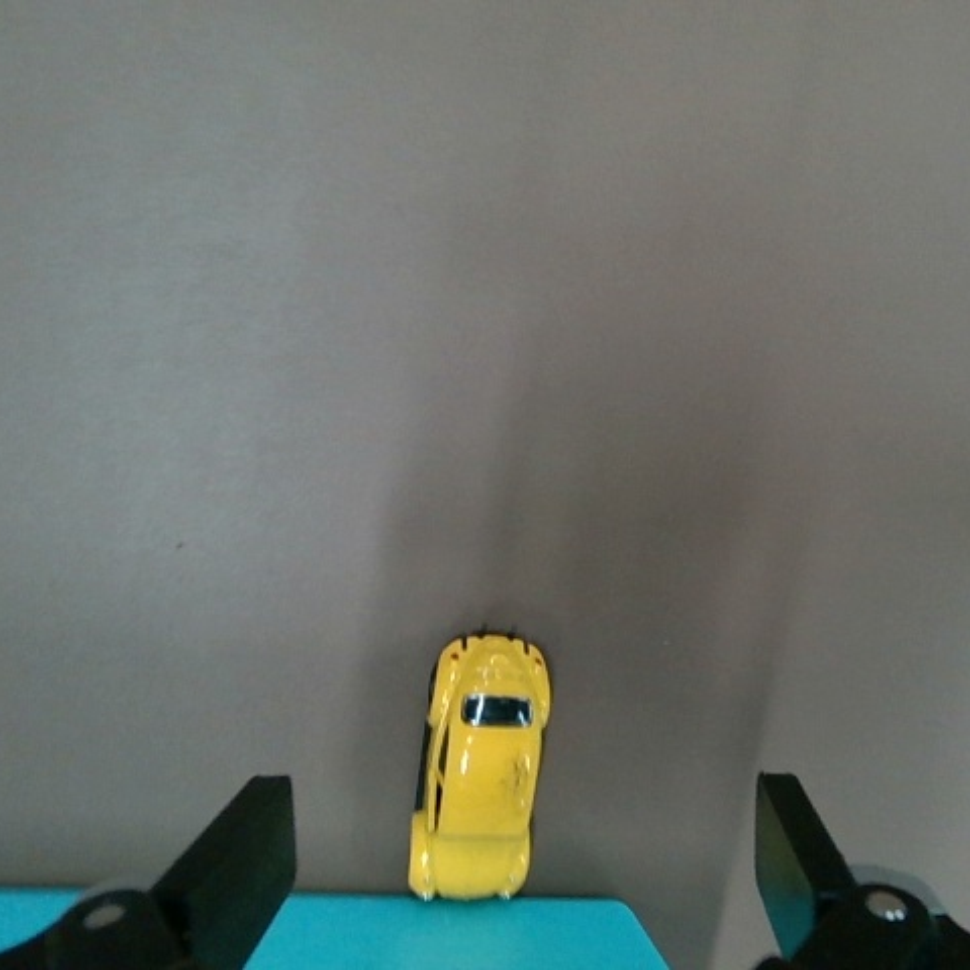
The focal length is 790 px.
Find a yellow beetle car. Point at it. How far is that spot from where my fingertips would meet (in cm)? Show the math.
Where the fingertips would meet: at (527, 789), depth ≈ 16.4 cm
Yellow beetle car: at (492, 686), depth ≈ 29.2 cm
Forward = object depth - fingertip depth = 29.2 - 16.4 = 12.8 cm
Right of the fingertips ≈ -2.1 cm
Down from the fingertips ≈ 0.9 cm
Straight-line distance = sqrt(forward^2 + right^2 + down^2) = sqrt(12.8^2 + (-2.1)^2 + 0.9^2) = 13.0 cm
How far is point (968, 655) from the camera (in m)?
0.374
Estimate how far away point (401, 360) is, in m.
0.295
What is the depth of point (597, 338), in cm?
31.1
